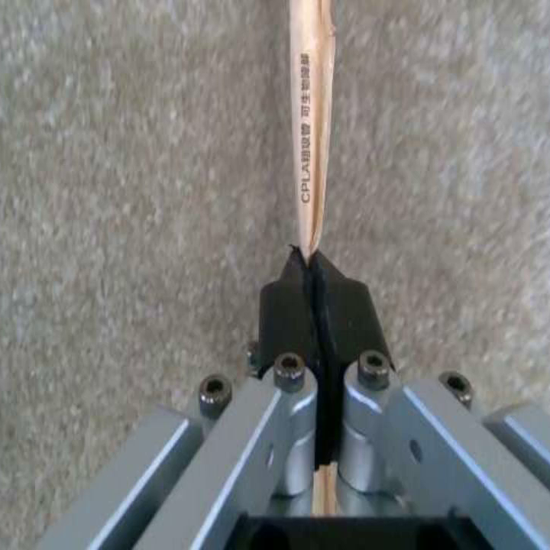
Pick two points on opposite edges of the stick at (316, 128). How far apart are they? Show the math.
Physical span: about 1.4 cm
Edges: (292, 129), (330, 128)
Apparent span = sqrt((330 - 292)^2 + (129 - 128)^2) = 38 px
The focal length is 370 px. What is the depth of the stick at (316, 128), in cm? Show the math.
Distance from the camera = focal length * physical span / apparent span = 370 * 1.4 / 38 = 13.6 cm
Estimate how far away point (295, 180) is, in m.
0.130
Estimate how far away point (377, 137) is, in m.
0.143
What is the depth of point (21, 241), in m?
0.134
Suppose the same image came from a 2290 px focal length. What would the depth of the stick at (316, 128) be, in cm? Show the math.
Distance from the camera = focal length * physical span / apparent span = 2290 * 1.4 / 38 = 84.4 cm
